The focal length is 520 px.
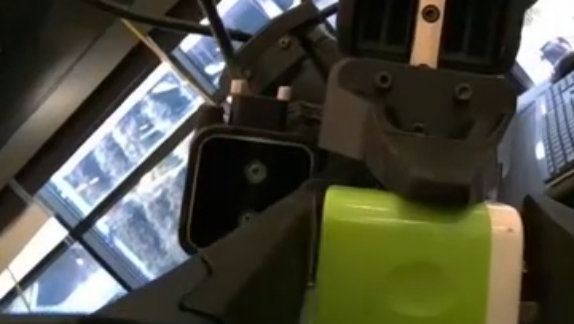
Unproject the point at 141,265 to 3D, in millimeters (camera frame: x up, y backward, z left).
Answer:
(-777, -4197, 1081)

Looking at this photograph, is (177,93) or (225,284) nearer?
(225,284)

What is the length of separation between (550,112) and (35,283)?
14.396 ft

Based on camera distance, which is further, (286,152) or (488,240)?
(286,152)

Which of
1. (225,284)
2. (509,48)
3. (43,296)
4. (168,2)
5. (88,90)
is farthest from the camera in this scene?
(43,296)

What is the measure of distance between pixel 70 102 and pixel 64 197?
0.784 metres

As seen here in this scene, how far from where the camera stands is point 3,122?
3.932 metres

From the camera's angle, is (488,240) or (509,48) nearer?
(488,240)

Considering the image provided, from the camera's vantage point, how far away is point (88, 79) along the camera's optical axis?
12.186 feet

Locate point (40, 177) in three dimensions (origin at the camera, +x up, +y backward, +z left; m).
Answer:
(-0.106, -4.150, 1.794)

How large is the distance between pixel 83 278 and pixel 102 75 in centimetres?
165.9

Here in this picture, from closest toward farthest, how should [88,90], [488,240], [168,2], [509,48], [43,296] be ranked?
[488,240] < [509,48] < [168,2] < [88,90] < [43,296]

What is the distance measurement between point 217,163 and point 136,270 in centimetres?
424.2

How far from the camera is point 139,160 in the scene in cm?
392.2

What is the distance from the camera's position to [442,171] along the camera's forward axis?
0.096 meters

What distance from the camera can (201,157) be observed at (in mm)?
199

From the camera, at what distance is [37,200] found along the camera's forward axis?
4.208 metres

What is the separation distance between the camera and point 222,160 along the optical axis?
0.201 meters

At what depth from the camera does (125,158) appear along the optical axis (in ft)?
12.980

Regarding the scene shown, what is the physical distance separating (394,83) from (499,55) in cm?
4.2

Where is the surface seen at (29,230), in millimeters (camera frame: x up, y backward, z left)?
(-505, -4273, 1913)

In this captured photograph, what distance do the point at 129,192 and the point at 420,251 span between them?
411.1 cm

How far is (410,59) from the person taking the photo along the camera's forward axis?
175mm
